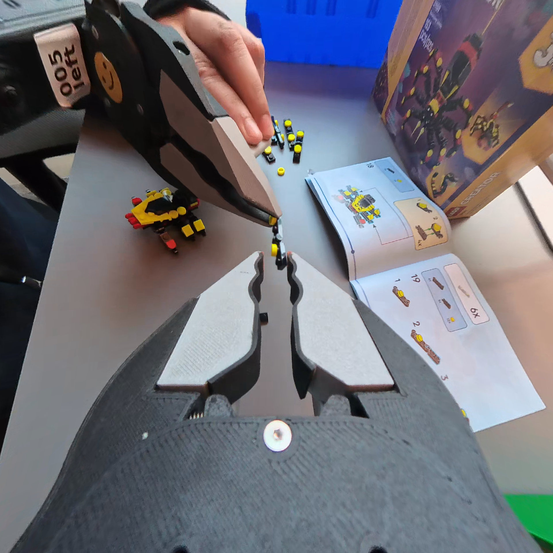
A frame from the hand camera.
the grey table at (119, 299) vs the loose yellow stud at (280, 171) farther = the loose yellow stud
the spot at pixel (275, 227) vs the blue bin at (320, 30) farther = the blue bin at (320, 30)
the open instruction booklet at (419, 269) vs the spot at pixel (12, 57) farther = the open instruction booklet at (419, 269)
the spot at pixel (425, 192) vs the spot at pixel (324, 385) farther = the spot at pixel (425, 192)
the spot at pixel (465, 94) vs the spot at pixel (1, 443) farther = the spot at pixel (1, 443)
sensor-to-spot at pixel (310, 145) distance = 27.4cm
